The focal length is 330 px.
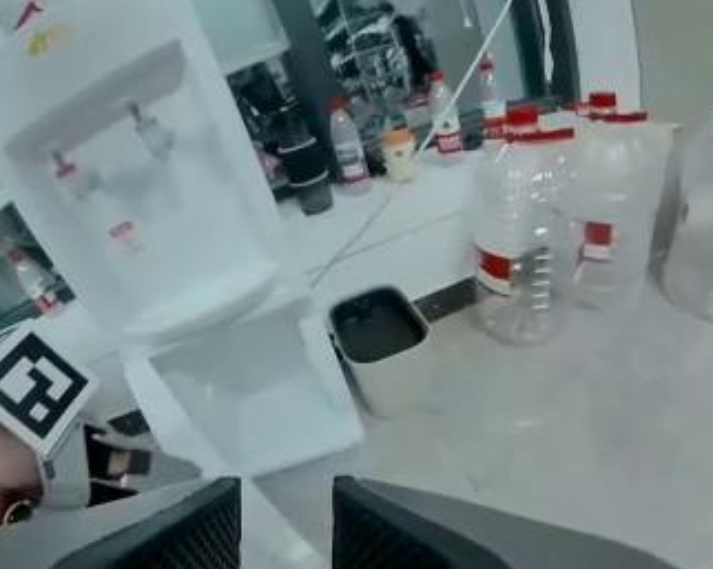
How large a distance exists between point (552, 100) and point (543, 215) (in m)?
0.83

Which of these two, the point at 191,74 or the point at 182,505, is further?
the point at 191,74

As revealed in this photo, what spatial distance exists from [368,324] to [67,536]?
0.76 metres

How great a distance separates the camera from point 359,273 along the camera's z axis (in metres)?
0.79

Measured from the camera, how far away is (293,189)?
0.76 meters

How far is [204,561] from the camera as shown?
2.75 inches

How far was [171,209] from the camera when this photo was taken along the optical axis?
0.37 metres

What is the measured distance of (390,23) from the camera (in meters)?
0.94

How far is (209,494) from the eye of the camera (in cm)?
8.1

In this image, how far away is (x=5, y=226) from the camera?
0.73 m

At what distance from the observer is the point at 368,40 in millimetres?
939

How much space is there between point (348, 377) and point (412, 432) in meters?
0.18

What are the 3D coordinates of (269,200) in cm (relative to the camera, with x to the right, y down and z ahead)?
(-10.1, -10.1, 38.3)

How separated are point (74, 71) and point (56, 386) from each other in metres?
0.32

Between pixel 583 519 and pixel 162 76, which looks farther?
pixel 583 519

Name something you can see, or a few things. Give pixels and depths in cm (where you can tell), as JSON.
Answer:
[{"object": "black bin", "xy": [379, 328], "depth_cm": 77.8}, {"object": "white water dispenser", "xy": [122, 167]}]

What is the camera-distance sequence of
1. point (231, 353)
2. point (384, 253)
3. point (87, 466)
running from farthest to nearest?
point (384, 253) → point (231, 353) → point (87, 466)

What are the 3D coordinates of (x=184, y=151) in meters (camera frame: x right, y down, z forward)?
(-0.195, -0.160, 0.349)
